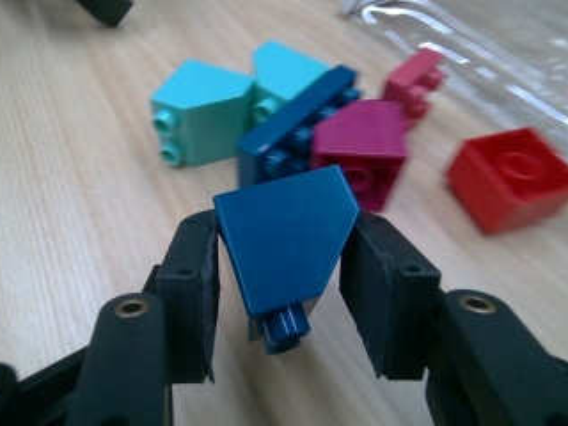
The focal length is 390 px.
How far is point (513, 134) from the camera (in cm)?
14.7
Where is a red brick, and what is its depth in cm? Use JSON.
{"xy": [515, 178], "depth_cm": 13.6}
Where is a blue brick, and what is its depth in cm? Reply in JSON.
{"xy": [284, 247], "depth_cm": 8.4}
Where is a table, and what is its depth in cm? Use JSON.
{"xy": [34, 178], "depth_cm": 16.0}
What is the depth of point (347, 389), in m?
0.114
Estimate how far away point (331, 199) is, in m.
0.088
